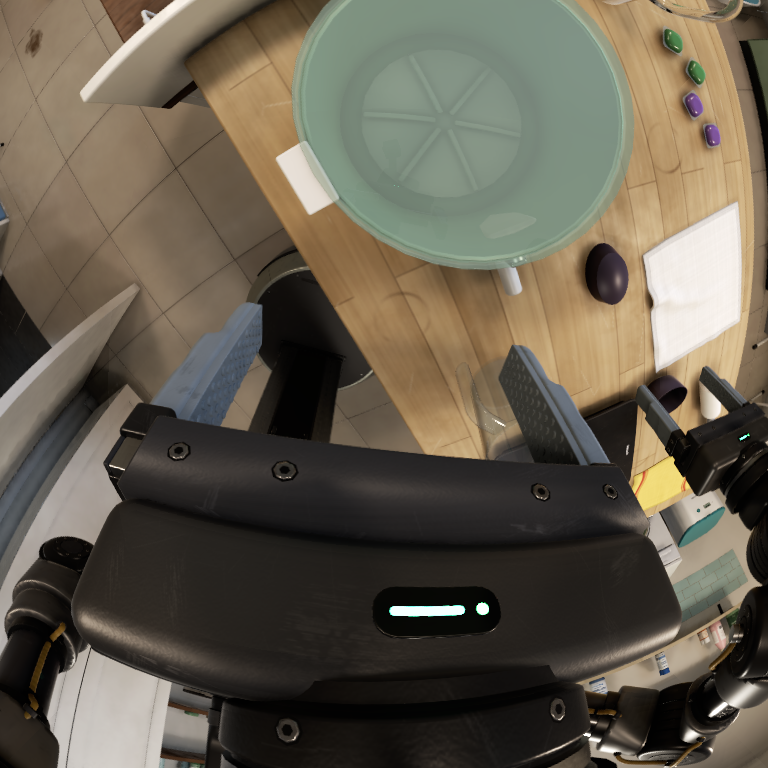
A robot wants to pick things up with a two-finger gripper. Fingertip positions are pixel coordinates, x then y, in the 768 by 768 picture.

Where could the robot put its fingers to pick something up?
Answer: [[705, 114], [712, 156]]

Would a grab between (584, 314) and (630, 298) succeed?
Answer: No

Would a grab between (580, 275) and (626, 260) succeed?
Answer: Yes

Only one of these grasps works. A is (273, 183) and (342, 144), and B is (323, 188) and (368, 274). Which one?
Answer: A

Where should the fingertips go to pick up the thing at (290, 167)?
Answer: [[287, 191], [341, 161]]

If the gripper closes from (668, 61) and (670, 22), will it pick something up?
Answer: Yes

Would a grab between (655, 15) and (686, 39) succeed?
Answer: No

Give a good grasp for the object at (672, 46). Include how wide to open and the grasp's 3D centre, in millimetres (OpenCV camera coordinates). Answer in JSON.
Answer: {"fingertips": [[660, 23], [678, 59]], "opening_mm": 58, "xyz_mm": [388, -464, 187]}

